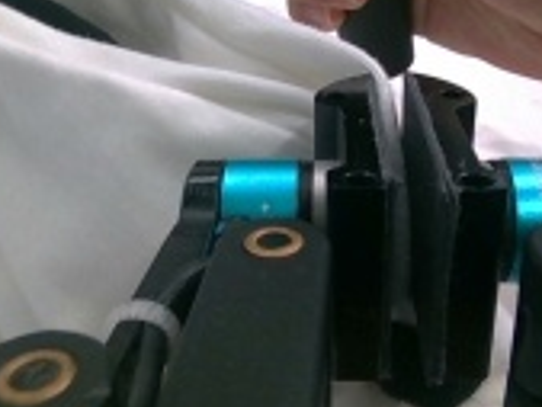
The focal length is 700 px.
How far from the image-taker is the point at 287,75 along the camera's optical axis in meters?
0.134

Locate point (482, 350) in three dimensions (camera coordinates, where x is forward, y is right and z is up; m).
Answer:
(0.089, 0.027, -0.019)

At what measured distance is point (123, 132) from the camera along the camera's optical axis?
118 millimetres

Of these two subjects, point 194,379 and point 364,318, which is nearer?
point 194,379

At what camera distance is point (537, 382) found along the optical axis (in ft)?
0.245

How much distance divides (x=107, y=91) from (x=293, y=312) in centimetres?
6.4

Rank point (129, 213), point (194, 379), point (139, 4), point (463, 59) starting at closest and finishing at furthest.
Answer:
1. point (194, 379)
2. point (129, 213)
3. point (139, 4)
4. point (463, 59)

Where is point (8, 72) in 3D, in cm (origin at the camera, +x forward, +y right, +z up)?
(11.8, -4.4, 2.2)

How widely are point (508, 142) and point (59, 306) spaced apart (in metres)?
0.265

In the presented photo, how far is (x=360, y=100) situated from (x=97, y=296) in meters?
0.063

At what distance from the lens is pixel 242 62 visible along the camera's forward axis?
0.457ft

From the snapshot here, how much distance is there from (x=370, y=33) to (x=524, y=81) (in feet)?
0.761

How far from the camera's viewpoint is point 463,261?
3.32 inches

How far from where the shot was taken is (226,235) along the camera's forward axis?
0.077 metres

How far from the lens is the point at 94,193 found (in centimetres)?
12.4

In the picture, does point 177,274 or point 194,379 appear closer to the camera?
point 194,379

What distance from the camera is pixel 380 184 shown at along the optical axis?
0.084m

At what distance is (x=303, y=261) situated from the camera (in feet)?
0.238

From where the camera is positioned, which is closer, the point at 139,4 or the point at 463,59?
the point at 139,4

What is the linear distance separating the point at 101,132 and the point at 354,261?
54 millimetres

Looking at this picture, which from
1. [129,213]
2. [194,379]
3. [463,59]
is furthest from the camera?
[463,59]

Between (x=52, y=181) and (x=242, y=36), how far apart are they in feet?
0.146

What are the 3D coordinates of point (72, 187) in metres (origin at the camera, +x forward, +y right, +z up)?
(0.125, -0.035, 0.003)
